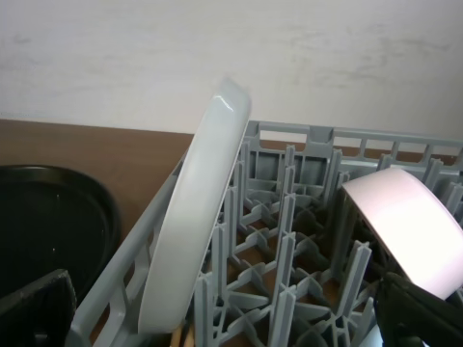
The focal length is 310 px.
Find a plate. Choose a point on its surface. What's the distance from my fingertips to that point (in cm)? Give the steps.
Where the fingertips would meet: pixel (219, 287), depth ≈ 9.5 cm
Plate: pixel (194, 201), depth ≈ 14.0 cm
Ahead = object depth − fingertip depth = 14.0 − 9.5 = 4.5 cm
Right of the fingertips ≈ -1.1 cm
Down from the fingertips ≈ -2.2 cm
Total distance = √(ahead² + right² + down²) = √(4.5² + (-1.1)² + (-2.2)²) = 5.1 cm
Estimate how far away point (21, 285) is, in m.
0.307
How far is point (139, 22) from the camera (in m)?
0.572
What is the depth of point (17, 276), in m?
0.318
